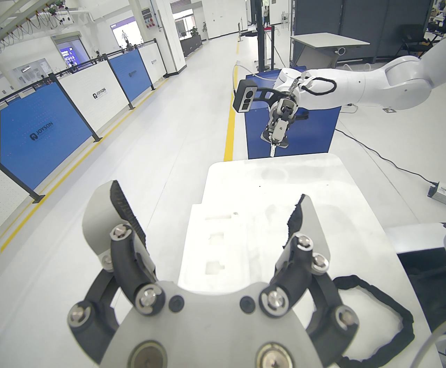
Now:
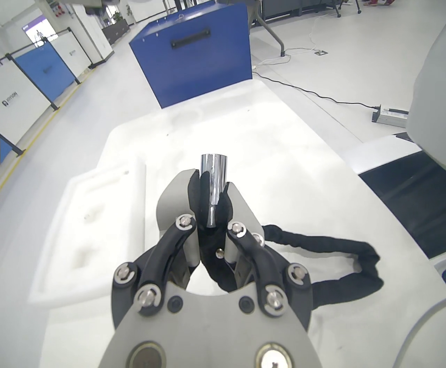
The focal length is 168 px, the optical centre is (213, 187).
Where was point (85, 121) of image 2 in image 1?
[156, 126]
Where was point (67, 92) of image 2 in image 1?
[142, 95]
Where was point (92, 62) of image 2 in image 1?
[166, 72]
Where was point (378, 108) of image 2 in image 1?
[436, 184]
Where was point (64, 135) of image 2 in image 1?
[137, 135]
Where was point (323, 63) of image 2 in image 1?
[390, 123]
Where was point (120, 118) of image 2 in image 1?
[187, 132]
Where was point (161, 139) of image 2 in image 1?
[254, 188]
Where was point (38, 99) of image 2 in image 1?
[120, 97]
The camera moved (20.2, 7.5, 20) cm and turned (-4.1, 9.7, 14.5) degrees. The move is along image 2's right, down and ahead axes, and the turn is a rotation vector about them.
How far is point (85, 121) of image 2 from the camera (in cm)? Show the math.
Same point in image 1: (156, 126)
Lens distortion: too large to triangulate
Depth by eye ≈ 240.2 cm
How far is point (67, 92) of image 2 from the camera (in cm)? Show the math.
Same point in image 1: (142, 95)
Lens distortion: too large to triangulate
Depth by eye ≈ 367.5 cm
